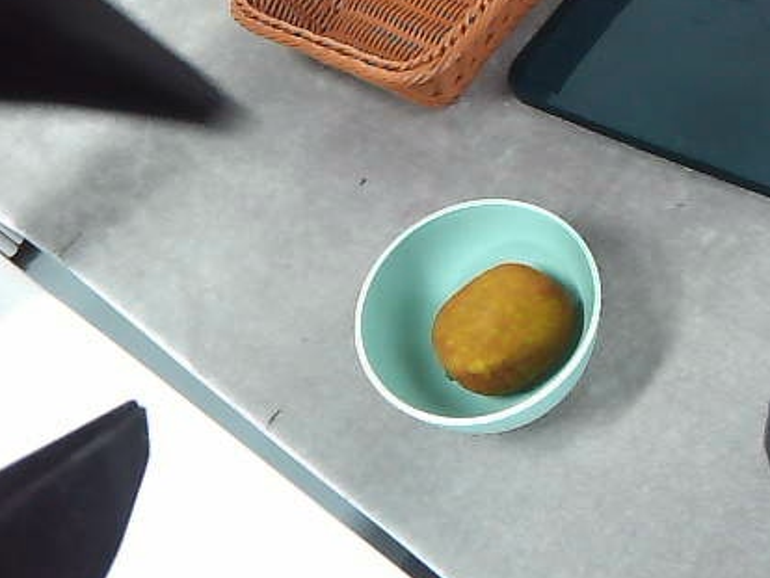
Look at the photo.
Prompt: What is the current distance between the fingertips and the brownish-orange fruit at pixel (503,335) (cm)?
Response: 27.2

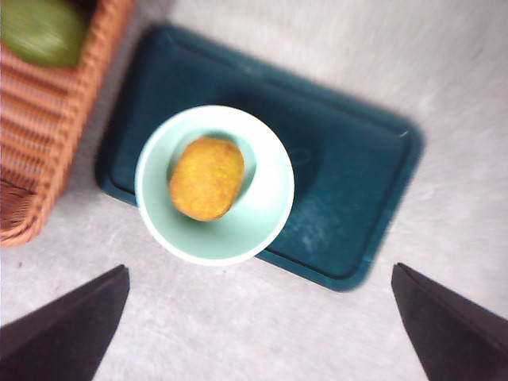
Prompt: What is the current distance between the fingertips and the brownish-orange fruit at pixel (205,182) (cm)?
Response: 16.7

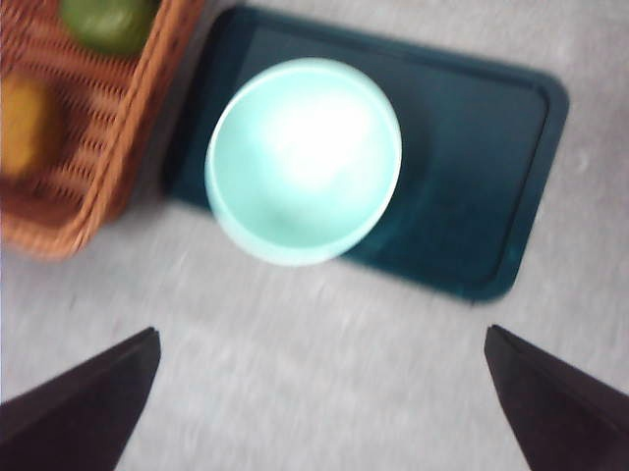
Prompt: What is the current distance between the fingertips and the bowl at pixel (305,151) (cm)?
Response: 21.3

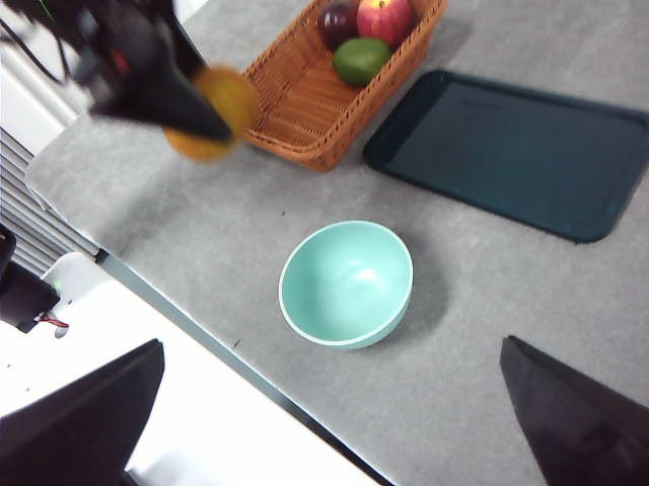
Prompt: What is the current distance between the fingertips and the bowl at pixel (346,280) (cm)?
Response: 32.3

